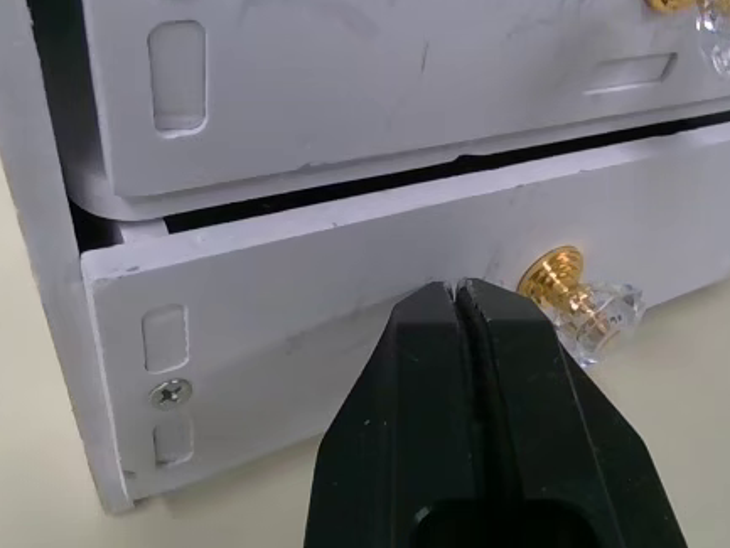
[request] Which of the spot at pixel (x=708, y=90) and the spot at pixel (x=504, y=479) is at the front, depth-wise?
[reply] spot at pixel (x=504, y=479)
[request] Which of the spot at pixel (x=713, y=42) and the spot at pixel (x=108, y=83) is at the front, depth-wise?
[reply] spot at pixel (x=108, y=83)
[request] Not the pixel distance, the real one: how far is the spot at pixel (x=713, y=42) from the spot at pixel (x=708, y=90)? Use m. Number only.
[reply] 0.022
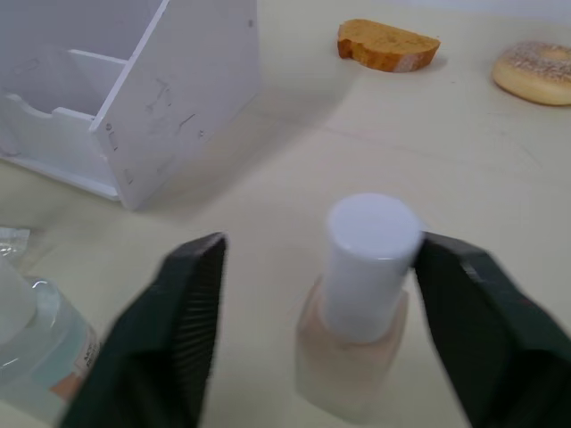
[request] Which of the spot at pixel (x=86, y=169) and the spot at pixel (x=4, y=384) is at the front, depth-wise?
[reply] spot at pixel (x=4, y=384)
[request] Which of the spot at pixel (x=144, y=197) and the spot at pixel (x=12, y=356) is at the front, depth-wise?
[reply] spot at pixel (x=12, y=356)
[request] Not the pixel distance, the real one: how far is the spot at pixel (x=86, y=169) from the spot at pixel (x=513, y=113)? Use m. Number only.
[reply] 0.360
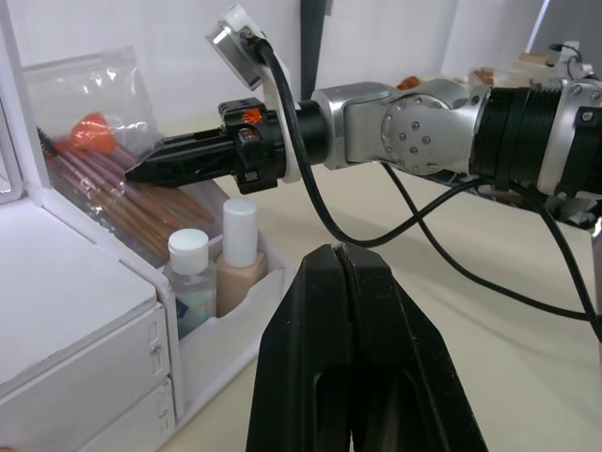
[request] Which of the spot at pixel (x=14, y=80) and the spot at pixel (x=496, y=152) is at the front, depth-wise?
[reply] spot at pixel (x=14, y=80)
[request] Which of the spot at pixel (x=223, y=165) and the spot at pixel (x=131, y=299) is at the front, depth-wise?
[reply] spot at pixel (x=131, y=299)
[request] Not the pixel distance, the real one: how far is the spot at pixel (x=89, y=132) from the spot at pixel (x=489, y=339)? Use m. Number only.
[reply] 0.364
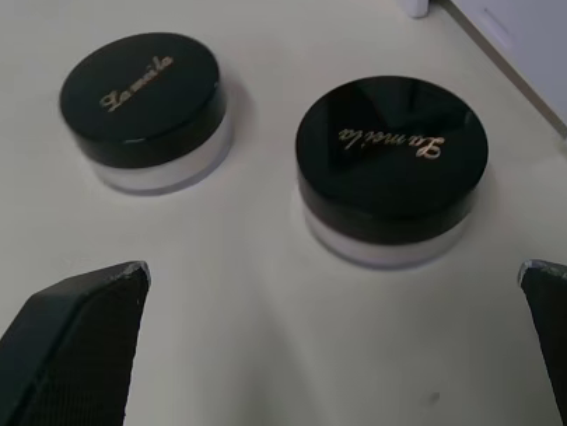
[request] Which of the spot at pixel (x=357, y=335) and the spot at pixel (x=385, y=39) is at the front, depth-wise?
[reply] spot at pixel (x=357, y=335)
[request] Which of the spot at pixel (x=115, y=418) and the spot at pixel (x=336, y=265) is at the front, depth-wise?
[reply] spot at pixel (x=115, y=418)
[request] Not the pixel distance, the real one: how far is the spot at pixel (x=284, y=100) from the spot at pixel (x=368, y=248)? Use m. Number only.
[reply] 0.069
